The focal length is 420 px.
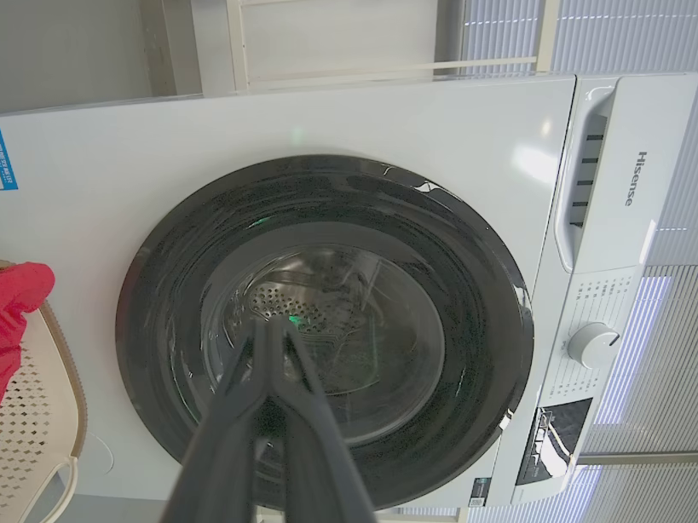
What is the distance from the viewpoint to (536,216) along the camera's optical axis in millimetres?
436

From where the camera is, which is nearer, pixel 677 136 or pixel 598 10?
pixel 677 136

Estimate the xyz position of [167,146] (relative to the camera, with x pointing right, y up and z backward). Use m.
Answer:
(-0.176, 0.113, -0.382)

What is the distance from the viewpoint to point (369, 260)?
46.3cm

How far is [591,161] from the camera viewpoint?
0.441 metres

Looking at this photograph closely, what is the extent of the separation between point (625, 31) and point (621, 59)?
0.067m

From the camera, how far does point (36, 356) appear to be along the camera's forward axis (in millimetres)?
459

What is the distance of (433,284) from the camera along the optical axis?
0.458 m

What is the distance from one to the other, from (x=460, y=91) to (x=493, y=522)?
1.908 meters

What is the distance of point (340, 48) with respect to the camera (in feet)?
3.343

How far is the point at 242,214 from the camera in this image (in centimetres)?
39.4

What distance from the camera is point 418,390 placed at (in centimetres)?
53.2

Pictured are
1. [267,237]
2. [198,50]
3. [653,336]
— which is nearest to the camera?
[267,237]

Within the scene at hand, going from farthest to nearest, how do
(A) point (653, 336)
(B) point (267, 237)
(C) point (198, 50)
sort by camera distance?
(A) point (653, 336) → (C) point (198, 50) → (B) point (267, 237)

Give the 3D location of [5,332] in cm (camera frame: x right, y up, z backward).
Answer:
(-34.9, -7.4, -37.3)

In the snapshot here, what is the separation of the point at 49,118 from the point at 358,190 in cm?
30.9

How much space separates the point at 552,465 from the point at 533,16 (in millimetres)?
971

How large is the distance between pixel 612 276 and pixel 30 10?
0.869 metres

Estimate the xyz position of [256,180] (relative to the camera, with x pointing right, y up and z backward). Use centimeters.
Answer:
(-8.5, 7.5, -37.5)

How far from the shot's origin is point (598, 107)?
42.3 cm

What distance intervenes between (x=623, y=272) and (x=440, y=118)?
27.9cm

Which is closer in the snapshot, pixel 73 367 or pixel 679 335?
pixel 73 367

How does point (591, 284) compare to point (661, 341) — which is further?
point (661, 341)
